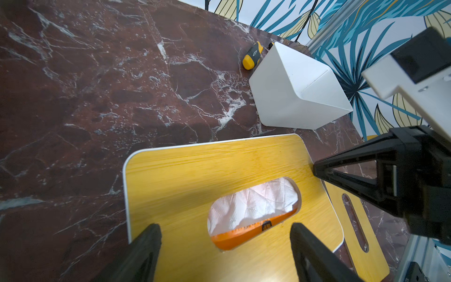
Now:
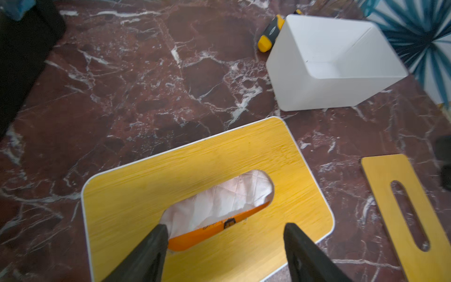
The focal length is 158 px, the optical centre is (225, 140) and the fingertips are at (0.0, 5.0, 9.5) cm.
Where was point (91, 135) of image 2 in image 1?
[39, 120]
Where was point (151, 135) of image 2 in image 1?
[129, 131]
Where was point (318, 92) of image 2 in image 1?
[298, 112]
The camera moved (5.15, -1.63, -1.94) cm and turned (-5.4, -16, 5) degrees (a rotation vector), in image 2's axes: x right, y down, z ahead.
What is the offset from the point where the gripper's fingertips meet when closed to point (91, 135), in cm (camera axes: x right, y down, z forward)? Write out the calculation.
Same point in image 1: (39, 120)
Lens distortion: small
With the camera's turn undone = (39, 120) rotated by (5.4, 16, -5) degrees = (117, 122)
Disparity in x = 117 − 91 = 26 px
Pixels from centre = 117 − 225 = -108 px
Depth = (focal length × move right − pixels from centre × move ahead) / disparity = (158 × 5.15 − (-108) × (-1.94)) / 26 = (813.7 − 209.52) / 26 = 604.18 / 26 = 23.2 cm
Right of the camera ≈ -19.6 cm
Down from the camera ≈ -0.6 cm
Offset = (right, down, depth) − fingertips = (-19.6, -0.6, 23.2) − (0.0, 5.0, 9.5) = (-19.6, -5.6, 13.7) cm
Is that point where the fingertips would close? no
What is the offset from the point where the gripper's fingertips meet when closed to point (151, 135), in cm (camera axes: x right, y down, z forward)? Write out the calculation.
Same point in image 1: (129, 131)
Lens distortion: small
With the camera's turn undone = (129, 131) rotated by (5.4, 16, -5) degrees = (180, 124)
Disparity in x = 180 − 151 = 29 px
Pixels from centre = 180 − 225 = -45 px
Depth = (focal length × move right − pixels from centre × move ahead) / disparity = (158 × 5.15 − (-45) × (-1.94)) / 29 = (813.7 − 87.3) / 29 = 726.4 / 29 = 25.0 cm
Right of the camera ≈ -11.6 cm
Down from the camera ≈ -0.7 cm
Offset = (right, down, depth) − fingertips = (-11.6, -0.7, 25.0) − (0.0, 5.0, 9.5) = (-11.6, -5.7, 15.5) cm
Is that point where the fingertips would close? no
